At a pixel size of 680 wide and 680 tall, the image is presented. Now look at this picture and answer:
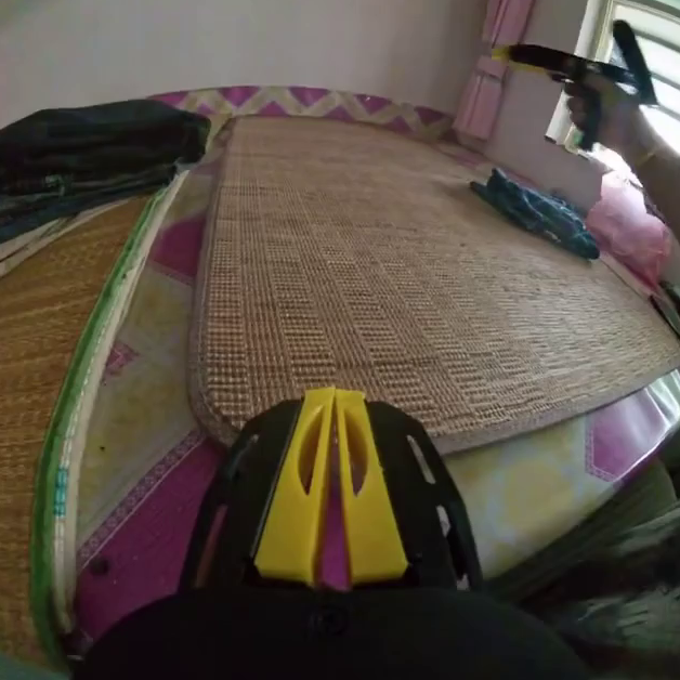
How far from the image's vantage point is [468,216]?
56.7 centimetres

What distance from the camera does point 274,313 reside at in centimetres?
26.2

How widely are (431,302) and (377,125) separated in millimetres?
1972

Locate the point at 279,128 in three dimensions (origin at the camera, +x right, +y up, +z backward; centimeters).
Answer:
(-24.3, 88.6, -111.2)

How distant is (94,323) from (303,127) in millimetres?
1353

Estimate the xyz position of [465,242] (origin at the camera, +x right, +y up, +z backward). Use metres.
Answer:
(0.196, 0.159, -0.456)

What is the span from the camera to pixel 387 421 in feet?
0.33

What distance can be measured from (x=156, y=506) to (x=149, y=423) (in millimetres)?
60

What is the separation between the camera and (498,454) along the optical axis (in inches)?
7.97

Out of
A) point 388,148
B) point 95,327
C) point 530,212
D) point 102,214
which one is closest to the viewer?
point 95,327

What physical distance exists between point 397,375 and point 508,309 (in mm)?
200

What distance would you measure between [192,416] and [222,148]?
0.84 m

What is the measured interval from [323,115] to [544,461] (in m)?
2.14

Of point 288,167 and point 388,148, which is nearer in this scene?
point 288,167

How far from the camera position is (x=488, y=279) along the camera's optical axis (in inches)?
15.03

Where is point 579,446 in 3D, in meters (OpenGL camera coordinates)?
(0.221, -0.089, -0.218)

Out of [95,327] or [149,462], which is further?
[95,327]

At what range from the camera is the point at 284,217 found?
0.41 metres

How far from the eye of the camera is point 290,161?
0.66 meters

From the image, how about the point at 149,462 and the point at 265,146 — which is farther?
the point at 265,146

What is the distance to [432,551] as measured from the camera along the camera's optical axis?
57mm

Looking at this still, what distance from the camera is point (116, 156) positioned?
1.196 feet

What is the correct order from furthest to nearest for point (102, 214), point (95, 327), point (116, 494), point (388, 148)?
point (388, 148)
point (102, 214)
point (95, 327)
point (116, 494)
